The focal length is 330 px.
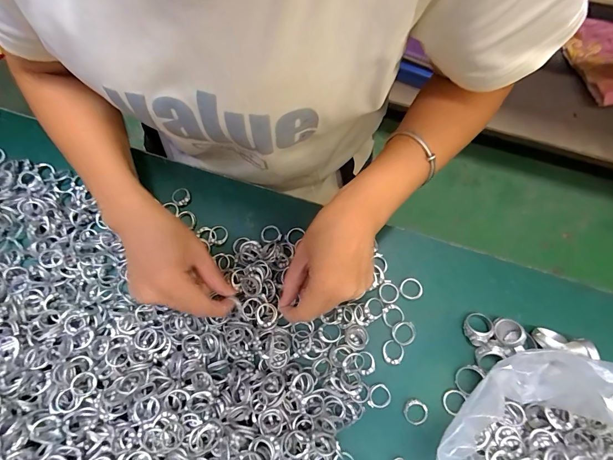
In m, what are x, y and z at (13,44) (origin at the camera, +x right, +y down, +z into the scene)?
(-0.247, -0.157, 0.280)

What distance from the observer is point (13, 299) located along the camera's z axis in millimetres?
345

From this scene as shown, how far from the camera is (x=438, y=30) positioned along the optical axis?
22.5 centimetres

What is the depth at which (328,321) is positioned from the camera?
32.7 centimetres

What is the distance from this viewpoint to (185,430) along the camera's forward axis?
0.290 metres

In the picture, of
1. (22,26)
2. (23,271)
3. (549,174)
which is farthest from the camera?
(549,174)

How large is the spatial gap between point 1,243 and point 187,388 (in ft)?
0.908

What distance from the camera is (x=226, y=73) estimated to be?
0.214 meters

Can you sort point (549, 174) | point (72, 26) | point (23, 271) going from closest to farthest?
point (72, 26) → point (23, 271) → point (549, 174)

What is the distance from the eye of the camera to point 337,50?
202 mm

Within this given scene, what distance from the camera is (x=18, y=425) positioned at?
0.293 meters

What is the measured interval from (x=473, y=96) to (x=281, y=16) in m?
0.196

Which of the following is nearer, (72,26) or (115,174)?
(72,26)

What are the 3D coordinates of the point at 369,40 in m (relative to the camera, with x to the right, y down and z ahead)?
(0.038, -0.114, 0.200)

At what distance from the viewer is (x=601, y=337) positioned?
305 mm

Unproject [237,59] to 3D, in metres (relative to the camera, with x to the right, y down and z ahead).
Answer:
(-0.042, -0.105, 0.205)

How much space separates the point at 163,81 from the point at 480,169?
1116 mm

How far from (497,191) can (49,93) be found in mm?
1173

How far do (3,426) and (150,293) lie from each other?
0.626 feet

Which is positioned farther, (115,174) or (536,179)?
(536,179)

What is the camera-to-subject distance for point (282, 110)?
229 millimetres

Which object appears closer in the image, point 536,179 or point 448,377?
point 448,377

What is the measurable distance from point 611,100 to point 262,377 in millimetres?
1084
